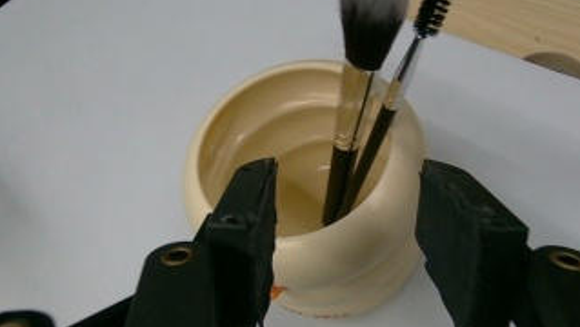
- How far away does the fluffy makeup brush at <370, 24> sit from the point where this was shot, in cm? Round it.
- ~12 cm
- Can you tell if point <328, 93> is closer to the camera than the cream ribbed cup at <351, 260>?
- No
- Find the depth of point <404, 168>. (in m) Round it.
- ~0.14 m
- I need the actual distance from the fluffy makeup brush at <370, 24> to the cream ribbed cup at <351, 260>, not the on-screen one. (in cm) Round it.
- ~8 cm
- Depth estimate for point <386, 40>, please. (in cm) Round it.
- ~12 cm
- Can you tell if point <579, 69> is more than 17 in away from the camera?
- No
